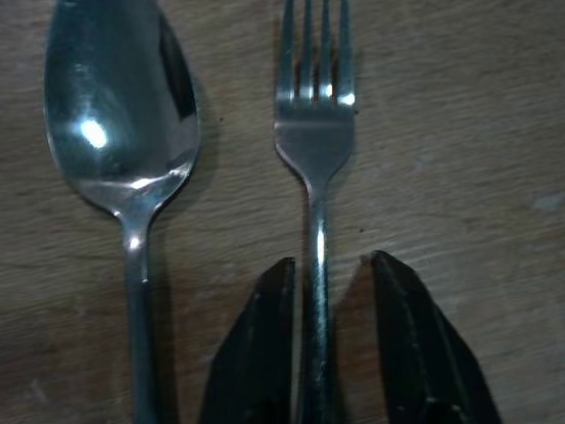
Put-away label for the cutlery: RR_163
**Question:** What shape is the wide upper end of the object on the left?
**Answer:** It is a smooth oval that narrows toward the handle.

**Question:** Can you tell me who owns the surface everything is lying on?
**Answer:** I can't tell who owns it from a photo.

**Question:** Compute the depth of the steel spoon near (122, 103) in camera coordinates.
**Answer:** Depth: 10.6 centimetres.

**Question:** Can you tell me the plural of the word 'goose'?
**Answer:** The plural of 'goose' is 'geese'.

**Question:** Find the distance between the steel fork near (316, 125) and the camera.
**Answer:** Close to 11.3 centimetres.

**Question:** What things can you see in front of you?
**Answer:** Spoon, fork, wooden surface, dark gripper fingers

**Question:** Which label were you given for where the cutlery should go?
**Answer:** The cutlery should go to RR_163.

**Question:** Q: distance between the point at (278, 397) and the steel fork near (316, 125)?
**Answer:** They're about 7.0 centimetres apart.

